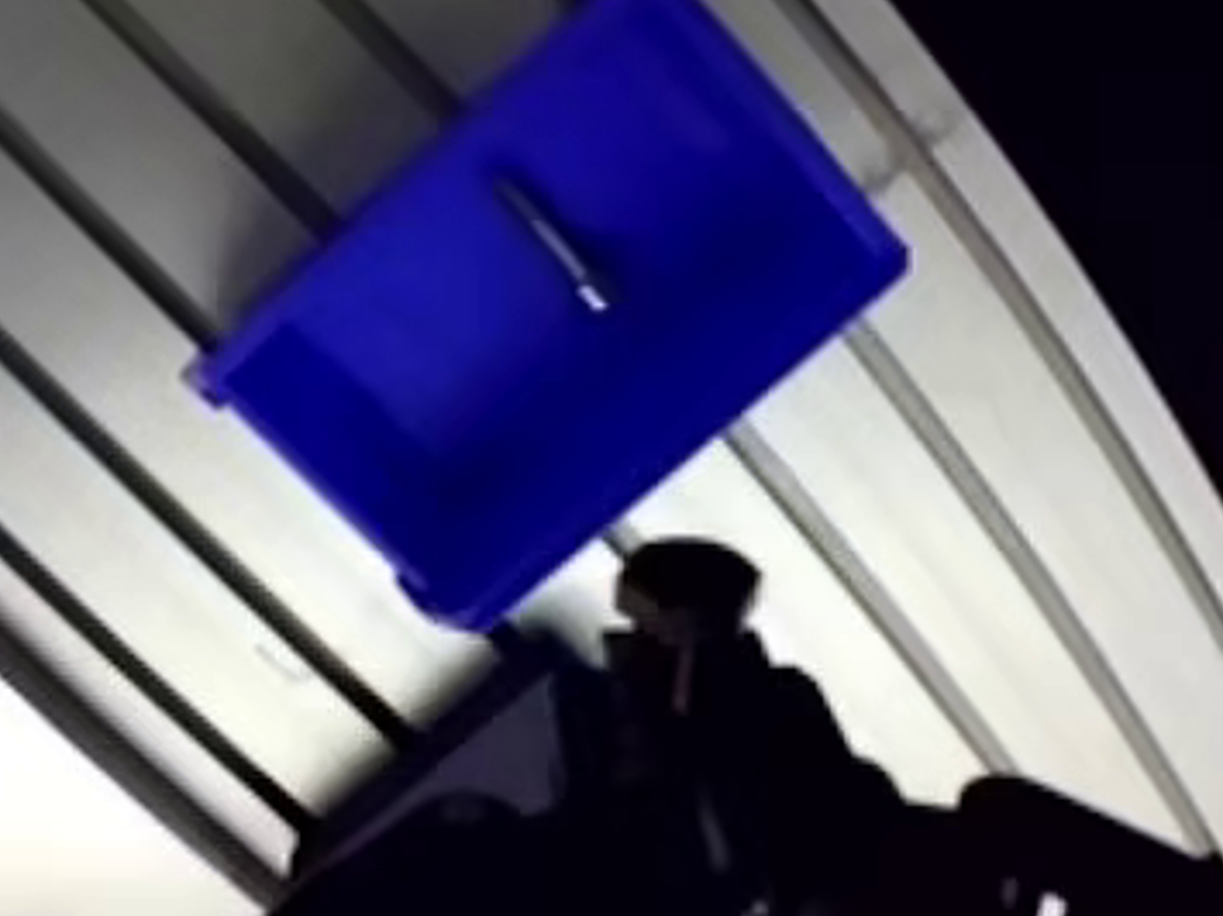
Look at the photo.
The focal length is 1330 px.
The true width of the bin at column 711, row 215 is 0.10 meters.
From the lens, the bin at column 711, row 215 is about 0.38 meters away.
